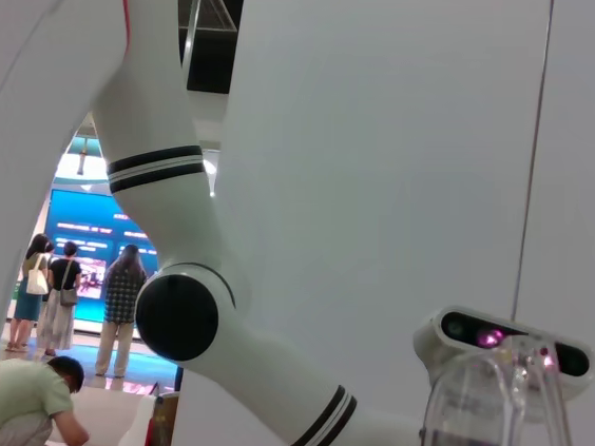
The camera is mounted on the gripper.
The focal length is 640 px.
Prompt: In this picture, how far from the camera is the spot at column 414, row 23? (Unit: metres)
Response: I'd estimate 0.78 metres.

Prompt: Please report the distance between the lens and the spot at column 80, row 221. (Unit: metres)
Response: 5.71 metres from the camera.

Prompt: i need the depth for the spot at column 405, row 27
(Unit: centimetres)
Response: Approximately 78 centimetres.

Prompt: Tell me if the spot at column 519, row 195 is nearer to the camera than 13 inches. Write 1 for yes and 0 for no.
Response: 0

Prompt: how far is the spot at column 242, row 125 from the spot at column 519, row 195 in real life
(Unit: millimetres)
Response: roughly 344 millimetres

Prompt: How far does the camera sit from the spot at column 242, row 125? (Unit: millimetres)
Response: Depth: 808 millimetres.

